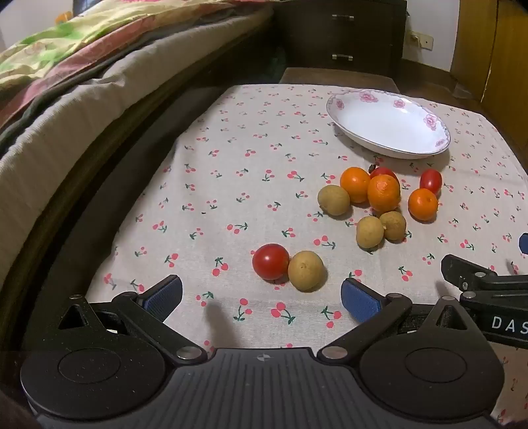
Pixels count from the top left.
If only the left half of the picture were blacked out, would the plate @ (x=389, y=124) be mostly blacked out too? no
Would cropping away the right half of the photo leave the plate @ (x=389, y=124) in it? no
